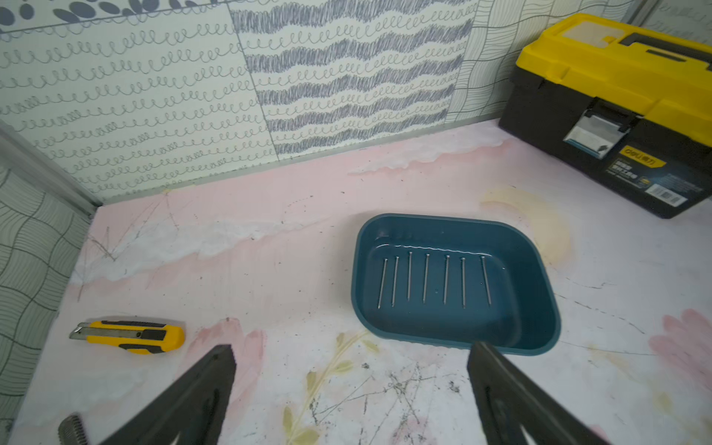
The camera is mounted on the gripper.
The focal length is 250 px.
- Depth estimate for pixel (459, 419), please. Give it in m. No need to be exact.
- 0.29 m
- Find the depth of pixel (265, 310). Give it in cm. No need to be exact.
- 37 cm
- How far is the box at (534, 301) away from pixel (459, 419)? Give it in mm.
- 179 mm
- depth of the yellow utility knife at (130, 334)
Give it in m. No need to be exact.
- 0.34 m
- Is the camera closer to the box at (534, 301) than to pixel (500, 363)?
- No
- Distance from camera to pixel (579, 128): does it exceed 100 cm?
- No
